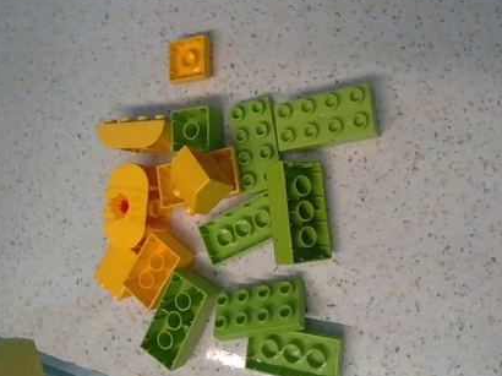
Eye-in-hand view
1. Someone faces the lens and wants the orange lego at (163, 255). Starting from the green lego at (337, 116), which way should they reach, their right or left?
[A] right [B] left
A
2. In a 1x2 grid whose cells are indexed by decreasing x, which cell contains the green lego at (337, 116), column 0 or column 1?
[A] column 0 [B] column 1
A
3. Poking the green brick at (266, 308) so it drifts away from the orange lego at (163, 255): left or right side, as the camera sees it?
[A] right [B] left
B
